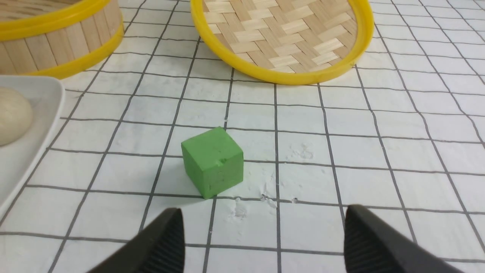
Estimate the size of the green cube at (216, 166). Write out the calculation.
True span ≈ 4.7 cm
Edge pixels: (199, 134), (228, 188)
Span in pixels = √((228 - 199)² + (188 - 134)²) = 61 px
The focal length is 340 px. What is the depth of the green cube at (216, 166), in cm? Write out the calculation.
Depth = focal length · true span / span in pixels = 340 · 4.7 / 61 = 26.2 cm
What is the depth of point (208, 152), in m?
0.248
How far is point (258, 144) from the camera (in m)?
0.306
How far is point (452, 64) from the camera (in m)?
0.421
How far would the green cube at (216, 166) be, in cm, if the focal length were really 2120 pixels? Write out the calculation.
Depth = focal length · true span / span in pixels = 2120 · 4.7 / 61 = 163.3 cm
